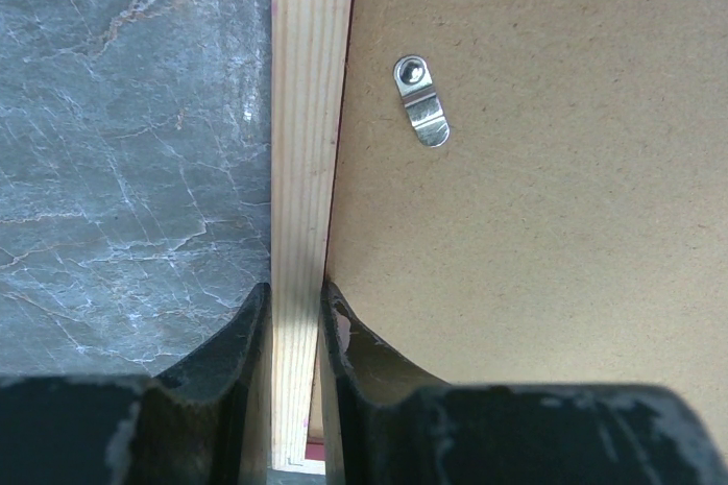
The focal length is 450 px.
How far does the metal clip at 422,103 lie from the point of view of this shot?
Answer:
It's 11.8cm away.
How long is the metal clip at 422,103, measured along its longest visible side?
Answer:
It comes to about 2.6cm.
